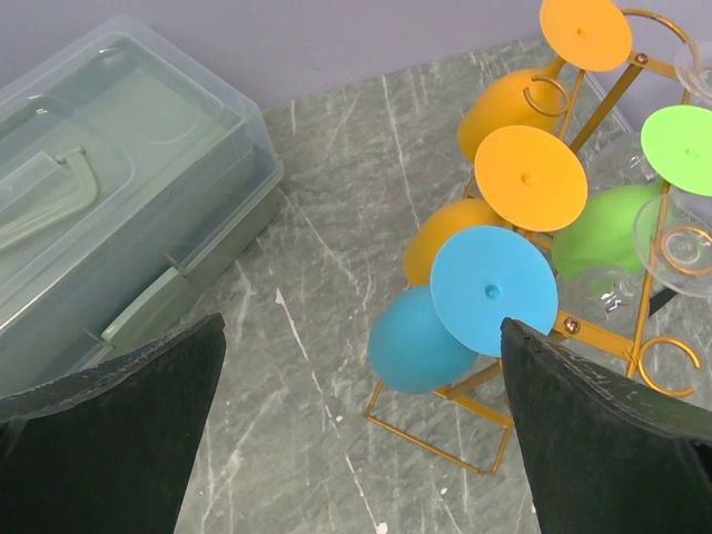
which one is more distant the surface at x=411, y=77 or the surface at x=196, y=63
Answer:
The surface at x=411, y=77 is farther.
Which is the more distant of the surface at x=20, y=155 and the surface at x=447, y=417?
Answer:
That would be the surface at x=447, y=417.
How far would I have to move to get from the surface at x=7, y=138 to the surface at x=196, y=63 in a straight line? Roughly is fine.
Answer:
Somewhere around 18 cm.
